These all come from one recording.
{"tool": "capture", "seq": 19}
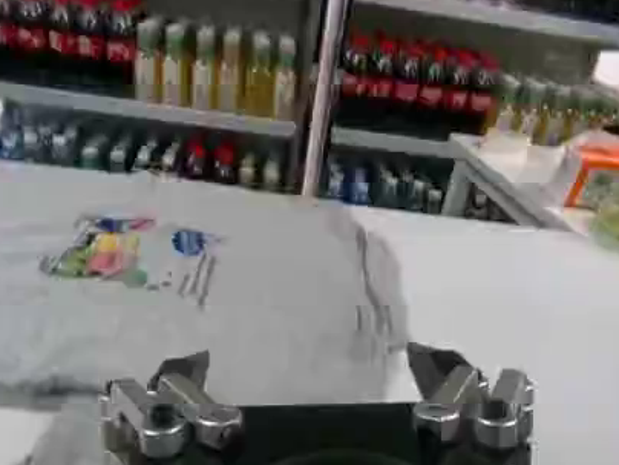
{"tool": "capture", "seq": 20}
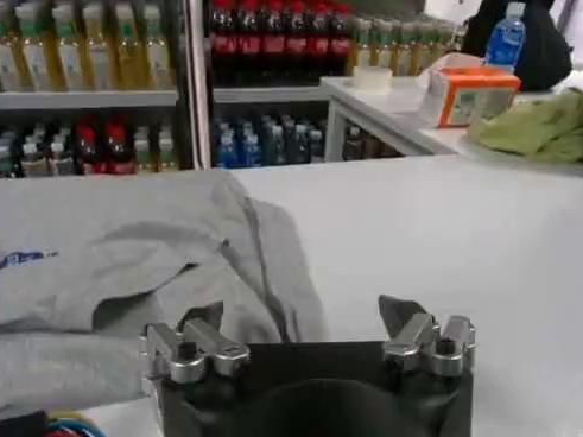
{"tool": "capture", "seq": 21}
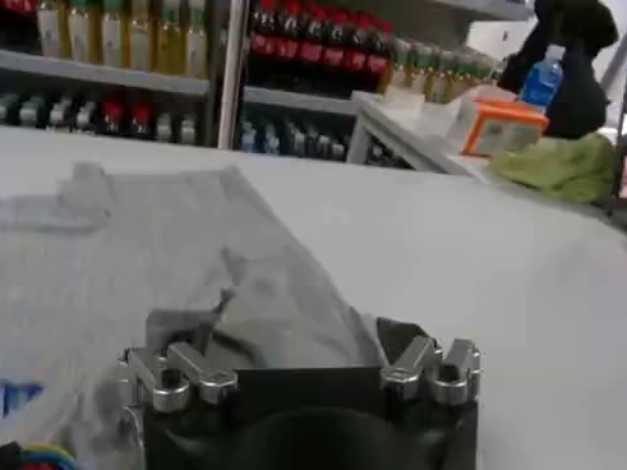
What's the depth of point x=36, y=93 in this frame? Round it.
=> 125 centimetres
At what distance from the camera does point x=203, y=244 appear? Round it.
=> 33 centimetres
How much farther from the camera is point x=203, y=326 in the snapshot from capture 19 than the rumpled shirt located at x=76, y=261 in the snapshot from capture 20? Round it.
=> 8 centimetres
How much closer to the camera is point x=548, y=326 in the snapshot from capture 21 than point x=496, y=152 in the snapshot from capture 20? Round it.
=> 25 centimetres
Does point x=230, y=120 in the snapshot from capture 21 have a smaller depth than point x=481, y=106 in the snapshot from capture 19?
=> yes
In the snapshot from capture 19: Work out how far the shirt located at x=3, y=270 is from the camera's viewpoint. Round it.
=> 42 centimetres
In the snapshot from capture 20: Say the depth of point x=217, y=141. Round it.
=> 124 centimetres
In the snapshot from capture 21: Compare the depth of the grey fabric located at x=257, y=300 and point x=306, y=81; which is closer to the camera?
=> the grey fabric located at x=257, y=300
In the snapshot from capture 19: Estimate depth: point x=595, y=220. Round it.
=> 79 centimetres
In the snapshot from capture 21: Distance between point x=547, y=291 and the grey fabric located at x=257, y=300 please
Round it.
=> 28 centimetres
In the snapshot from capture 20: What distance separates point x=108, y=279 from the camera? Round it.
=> 29 centimetres
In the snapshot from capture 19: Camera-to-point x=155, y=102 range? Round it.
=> 133 centimetres
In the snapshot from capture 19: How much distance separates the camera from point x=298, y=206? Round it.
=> 64 centimetres
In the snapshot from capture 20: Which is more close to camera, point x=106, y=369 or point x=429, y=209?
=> point x=106, y=369
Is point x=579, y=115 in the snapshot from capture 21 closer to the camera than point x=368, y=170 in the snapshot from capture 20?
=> no
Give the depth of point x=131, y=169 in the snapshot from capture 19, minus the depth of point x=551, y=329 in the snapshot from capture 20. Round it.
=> 116 centimetres
